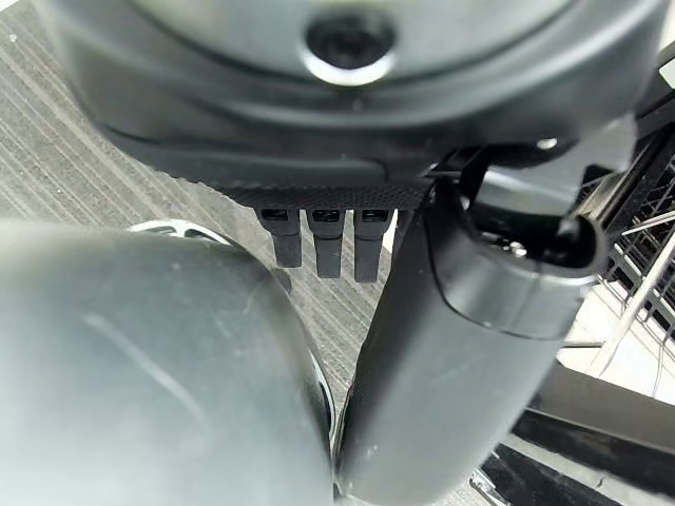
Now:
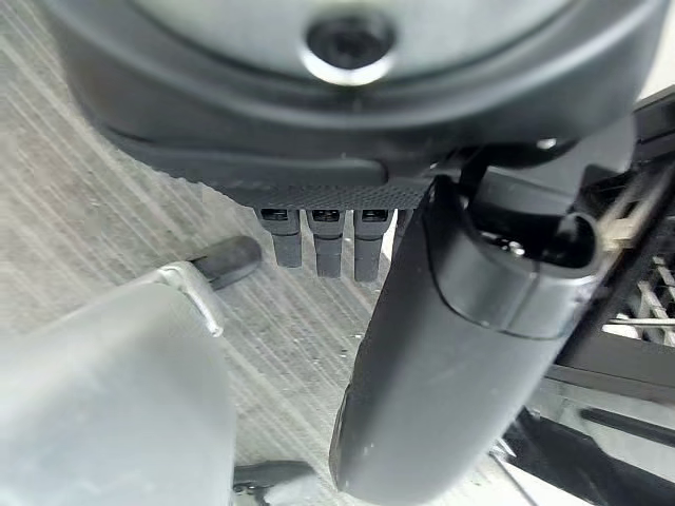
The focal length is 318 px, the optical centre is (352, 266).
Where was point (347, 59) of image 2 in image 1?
on the gripper
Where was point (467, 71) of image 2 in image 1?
on the gripper
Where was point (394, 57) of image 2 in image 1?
on the gripper
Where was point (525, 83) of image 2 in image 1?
on the gripper
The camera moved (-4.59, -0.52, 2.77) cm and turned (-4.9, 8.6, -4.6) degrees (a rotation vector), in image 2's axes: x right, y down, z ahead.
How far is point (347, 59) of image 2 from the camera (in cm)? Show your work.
Same point in image 1: it moves with the camera, so can't triangulate
Depth by eye ≈ 4.6 cm
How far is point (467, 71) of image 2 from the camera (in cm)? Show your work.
Same point in image 1: it moves with the camera, so can't triangulate
Depth by eye ≈ 4.6 cm
